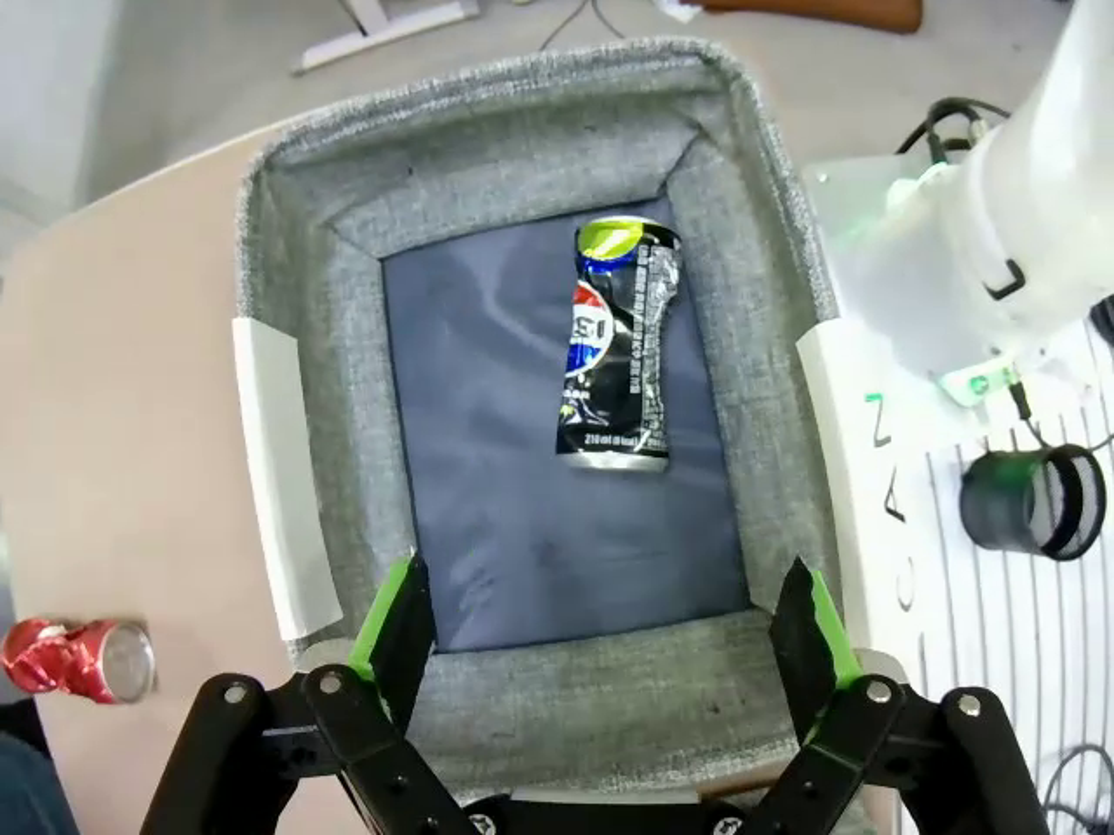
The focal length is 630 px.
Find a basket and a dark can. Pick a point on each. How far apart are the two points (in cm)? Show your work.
Basket: pixel (523, 106), depth: about 25.1 cm
Dark can: pixel (615, 341), depth: about 27.2 cm
Offset in the image plane: about 11.0 cm
Depth offset = 27.2 - 25.1 = 2.1 cm
Straight-line distance = sqrt(offset in the image plane^2 + depth offset^2) = sqrt(11.0^2 + 2.1^2) = 11.2 cm
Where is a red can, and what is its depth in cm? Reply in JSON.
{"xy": [77, 660], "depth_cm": 28.8}
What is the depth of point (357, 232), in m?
0.314
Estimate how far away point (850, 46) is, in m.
1.246
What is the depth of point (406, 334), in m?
0.322
